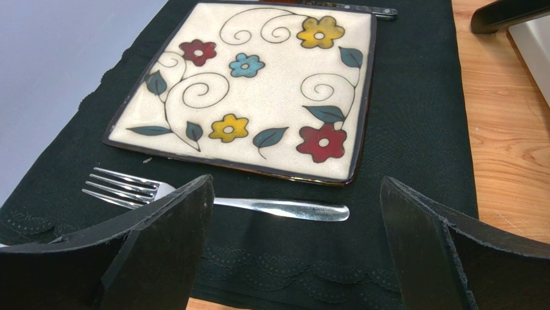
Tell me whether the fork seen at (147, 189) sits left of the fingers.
Yep.

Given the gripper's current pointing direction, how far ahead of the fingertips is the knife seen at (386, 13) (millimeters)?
254 millimetres.

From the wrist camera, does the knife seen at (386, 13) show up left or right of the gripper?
Right.

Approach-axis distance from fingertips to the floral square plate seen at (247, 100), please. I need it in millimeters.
127 millimetres.

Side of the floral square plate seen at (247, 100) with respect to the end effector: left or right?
Left.

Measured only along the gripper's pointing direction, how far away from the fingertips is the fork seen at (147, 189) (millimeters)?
43 millimetres.

